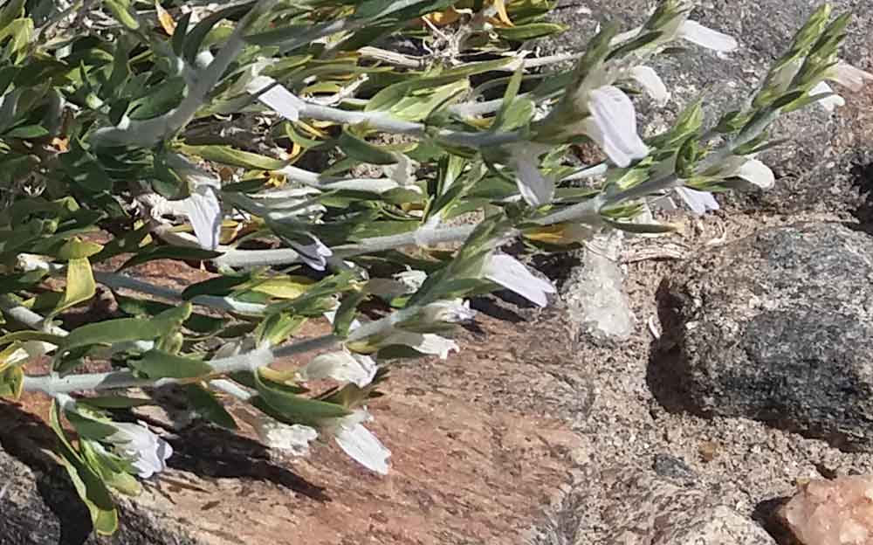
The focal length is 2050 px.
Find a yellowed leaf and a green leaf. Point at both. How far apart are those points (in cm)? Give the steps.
Yellowed leaf: at (284, 286), depth ~ 52.2 cm
Green leaf: at (85, 480), depth ~ 47.4 cm
Gap across the image ~ 6.1 cm
Depth gap = 52.2 - 47.4 = 4.8 cm
Distance = sqrt(gap across the image**2 + depth gap**2) = sqrt(6.1**2 + 4.8**2) = 7.8 cm
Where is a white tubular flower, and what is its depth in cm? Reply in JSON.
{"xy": [615, 126], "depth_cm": 39.7}
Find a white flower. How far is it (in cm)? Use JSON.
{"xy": [340, 368], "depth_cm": 45.4}
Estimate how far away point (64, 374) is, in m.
0.478
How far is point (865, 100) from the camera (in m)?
0.700
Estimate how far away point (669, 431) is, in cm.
61.6
